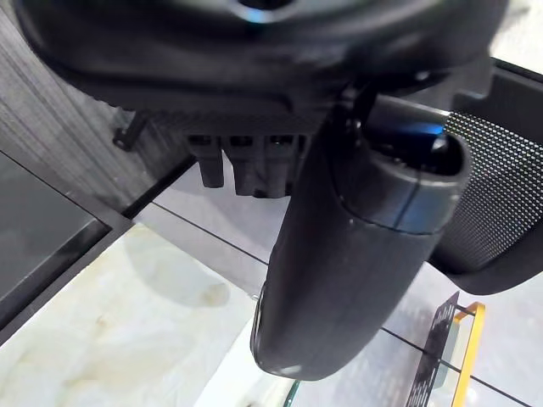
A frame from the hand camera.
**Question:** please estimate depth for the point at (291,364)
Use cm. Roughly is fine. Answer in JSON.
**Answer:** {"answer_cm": 8}

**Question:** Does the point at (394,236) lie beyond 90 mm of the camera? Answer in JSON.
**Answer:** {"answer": false}

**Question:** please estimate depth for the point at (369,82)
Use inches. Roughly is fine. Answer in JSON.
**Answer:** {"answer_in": 2}

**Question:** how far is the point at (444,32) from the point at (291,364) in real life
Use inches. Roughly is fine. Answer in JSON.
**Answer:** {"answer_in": 3}

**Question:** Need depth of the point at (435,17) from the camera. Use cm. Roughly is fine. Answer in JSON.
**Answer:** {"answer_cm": 4}

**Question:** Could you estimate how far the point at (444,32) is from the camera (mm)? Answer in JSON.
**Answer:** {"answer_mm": 40}

